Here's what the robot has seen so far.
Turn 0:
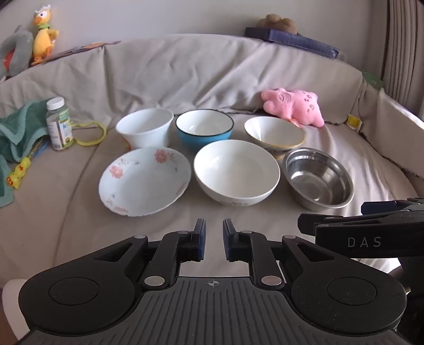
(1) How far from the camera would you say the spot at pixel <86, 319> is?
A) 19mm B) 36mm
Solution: B)
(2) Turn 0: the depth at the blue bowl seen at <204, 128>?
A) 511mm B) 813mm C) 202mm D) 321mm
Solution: A)
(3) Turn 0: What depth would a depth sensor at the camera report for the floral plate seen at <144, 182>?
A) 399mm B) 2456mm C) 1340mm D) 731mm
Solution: A)
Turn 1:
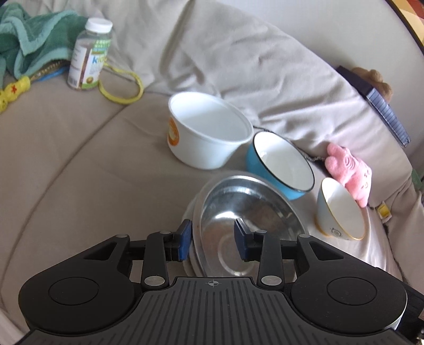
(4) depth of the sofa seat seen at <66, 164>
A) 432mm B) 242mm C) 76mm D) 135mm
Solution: B)
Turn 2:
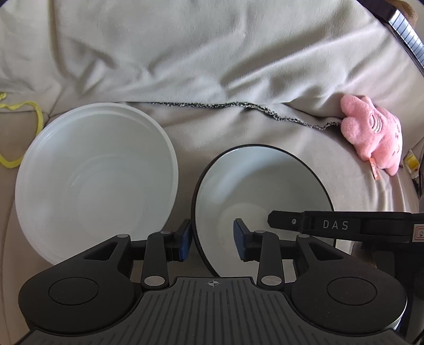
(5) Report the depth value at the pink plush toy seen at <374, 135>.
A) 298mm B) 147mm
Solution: A)
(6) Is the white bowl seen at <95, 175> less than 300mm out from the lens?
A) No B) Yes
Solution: B)
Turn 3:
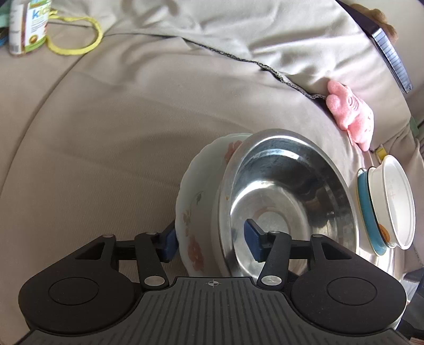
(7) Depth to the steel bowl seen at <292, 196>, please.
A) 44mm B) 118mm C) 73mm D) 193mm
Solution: D)
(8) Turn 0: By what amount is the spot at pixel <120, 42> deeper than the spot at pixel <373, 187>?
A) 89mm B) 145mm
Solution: A)
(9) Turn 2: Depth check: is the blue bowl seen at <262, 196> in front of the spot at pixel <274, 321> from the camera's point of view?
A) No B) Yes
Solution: A)
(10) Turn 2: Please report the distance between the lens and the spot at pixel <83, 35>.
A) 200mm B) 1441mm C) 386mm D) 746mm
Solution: A)
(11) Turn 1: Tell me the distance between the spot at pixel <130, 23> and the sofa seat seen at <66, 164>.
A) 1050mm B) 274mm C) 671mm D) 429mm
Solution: D)
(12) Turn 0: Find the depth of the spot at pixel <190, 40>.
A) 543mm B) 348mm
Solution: A)
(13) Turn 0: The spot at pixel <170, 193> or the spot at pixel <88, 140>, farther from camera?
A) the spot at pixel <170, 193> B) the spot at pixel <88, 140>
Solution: B)
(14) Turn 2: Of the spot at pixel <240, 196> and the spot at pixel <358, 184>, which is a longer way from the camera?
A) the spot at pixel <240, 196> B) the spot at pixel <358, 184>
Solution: B)
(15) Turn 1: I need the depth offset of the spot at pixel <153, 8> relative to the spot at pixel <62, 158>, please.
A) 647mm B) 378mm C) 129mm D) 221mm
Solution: C)
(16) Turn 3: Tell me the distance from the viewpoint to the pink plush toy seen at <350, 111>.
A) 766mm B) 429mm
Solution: B)
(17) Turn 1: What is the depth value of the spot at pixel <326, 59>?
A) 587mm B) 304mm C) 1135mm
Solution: A)
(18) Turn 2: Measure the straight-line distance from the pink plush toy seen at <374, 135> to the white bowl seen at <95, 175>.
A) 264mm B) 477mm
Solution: B)
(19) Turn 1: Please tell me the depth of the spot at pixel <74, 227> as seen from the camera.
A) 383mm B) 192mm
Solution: B)
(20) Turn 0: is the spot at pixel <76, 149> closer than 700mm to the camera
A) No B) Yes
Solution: B)
